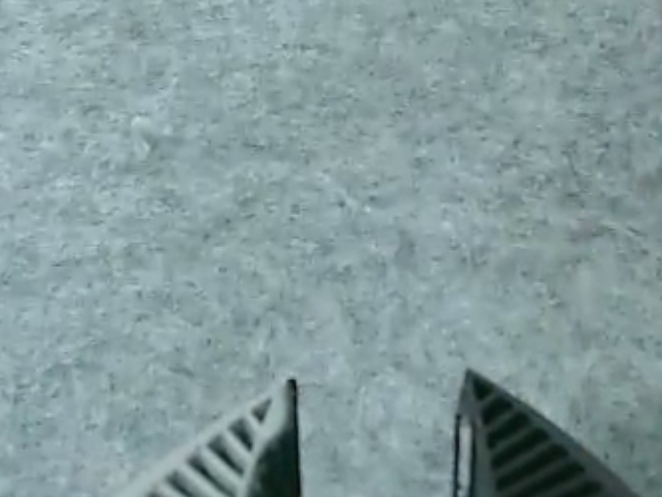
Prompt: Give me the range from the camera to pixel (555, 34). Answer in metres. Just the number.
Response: 0.310

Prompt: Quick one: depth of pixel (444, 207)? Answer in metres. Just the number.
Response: 0.271

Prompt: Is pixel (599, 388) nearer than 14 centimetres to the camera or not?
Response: no

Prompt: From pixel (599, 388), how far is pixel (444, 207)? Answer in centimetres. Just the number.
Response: 7.2

